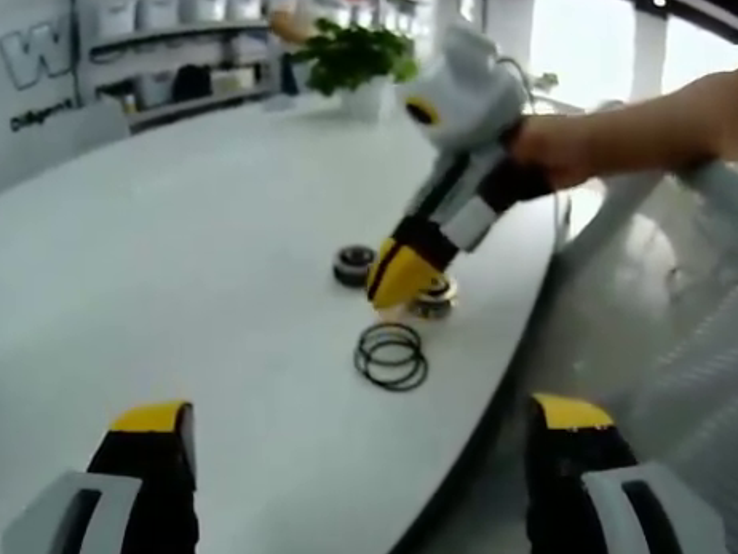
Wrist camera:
Which of these is closer to the viewer: the spot at column 77, row 348 or the spot at column 559, row 3?
(A) the spot at column 559, row 3 (B) the spot at column 77, row 348
-> (B) the spot at column 77, row 348
Along the optical axis, what's the offset from the spot at column 606, row 138 to the spot at column 221, row 64?
(A) 2.073 meters (B) 6.649 meters (C) 11.906 meters (D) 3.713 meters
-> (A) 2.073 meters
Estimate the camera's range to the spot at column 537, row 69.
(A) 7.540 meters (B) 3.772 meters
-> (B) 3.772 meters
Judging from the image, how far is the spot at column 77, row 348 from the spot at column 312, row 363?
(A) 1.412 meters (B) 0.208 meters (C) 0.746 meters (D) 0.394 meters
-> (B) 0.208 meters
Checking: how far is the spot at column 245, row 449 from my camera right now?
(A) 0.171 meters (B) 0.108 meters
-> (A) 0.171 meters
Tell me the distance between the camera and the spot at column 312, row 363.
(A) 0.058 meters (B) 0.228 meters (C) 0.452 meters (D) 0.115 meters
-> (B) 0.228 meters
Taking depth into account, what's the distance between the spot at column 221, row 64 and the spot at column 559, row 3?
(A) 0.963 meters (B) 9.884 meters (C) 2.093 meters (D) 4.548 meters
-> (D) 4.548 meters
